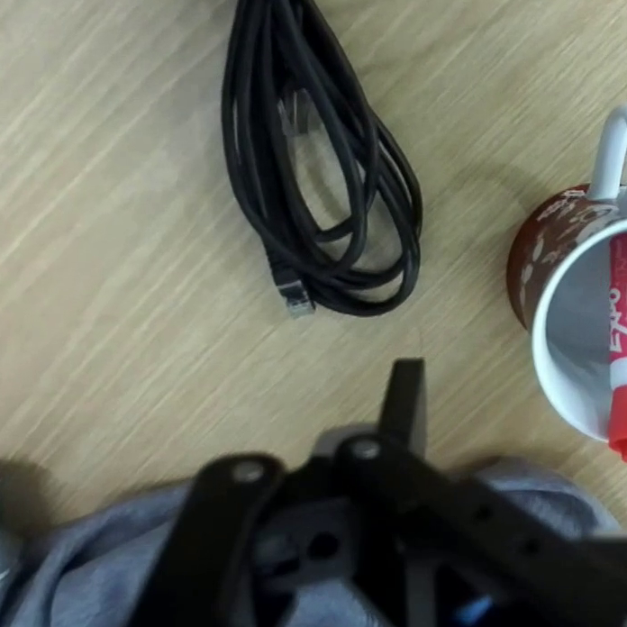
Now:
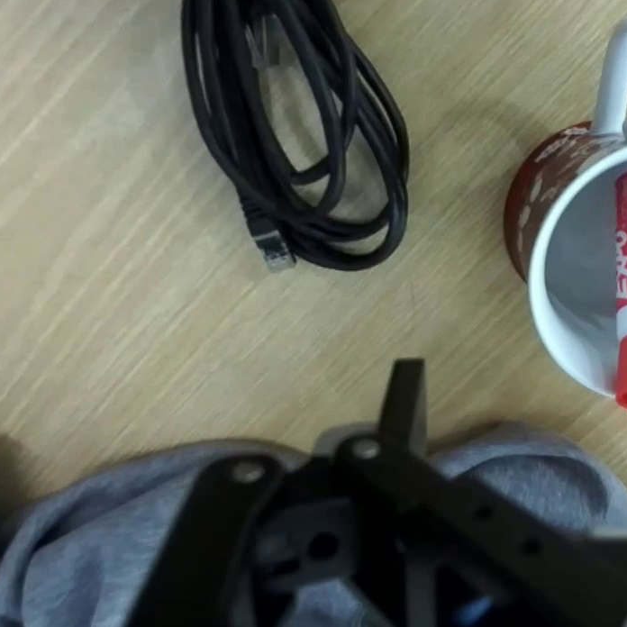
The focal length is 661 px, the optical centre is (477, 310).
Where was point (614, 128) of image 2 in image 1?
[609, 195]
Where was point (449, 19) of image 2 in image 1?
[461, 92]
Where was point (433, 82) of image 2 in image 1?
[445, 147]
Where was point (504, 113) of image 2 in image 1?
[509, 175]
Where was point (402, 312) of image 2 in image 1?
[410, 354]
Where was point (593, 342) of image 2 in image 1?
[588, 390]
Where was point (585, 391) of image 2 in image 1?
[579, 433]
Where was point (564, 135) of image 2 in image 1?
[563, 197]
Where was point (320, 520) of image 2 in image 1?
on the gripper
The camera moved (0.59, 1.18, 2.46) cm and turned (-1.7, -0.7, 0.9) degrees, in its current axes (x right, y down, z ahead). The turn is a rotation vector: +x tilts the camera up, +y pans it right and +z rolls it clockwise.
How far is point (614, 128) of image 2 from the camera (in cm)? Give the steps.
Match in image 1: (609, 195)
Lens distortion: small
With the camera's turn undone = (609, 195) rotated by (1.7, 0.7, -0.9) degrees = (616, 172)
Disparity in y = 172 − 128 = 44 px
Pixels from centre = 172 − 310 = -138 px
Depth = (focal length × move down − pixels from centre × move ahead) ÷ disparity = (661 × 1.18 − (-138) × 2.46) ÷ 44 = (779.98 − (-339.48)) ÷ 44 = 1119.46 ÷ 44 = 25.4 cm
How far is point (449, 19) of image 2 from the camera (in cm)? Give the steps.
Match in image 1: (461, 92)
Lens distortion: small
With the camera's turn undone = (461, 92) rotated by (1.7, 0.7, -0.9) degrees = (465, 70)
Disparity in y = 70 − 19 = 51 px
Pixels from centre = 70 − 310 = -240 px
Depth = (focal length × move down − pixels from centre × move ahead) ÷ disparity = (661 × 1.18 − (-240) × 2.46) ÷ 51 = (779.98 − (-590.4)) ÷ 51 = 1370.38 ÷ 51 = 26.9 cm
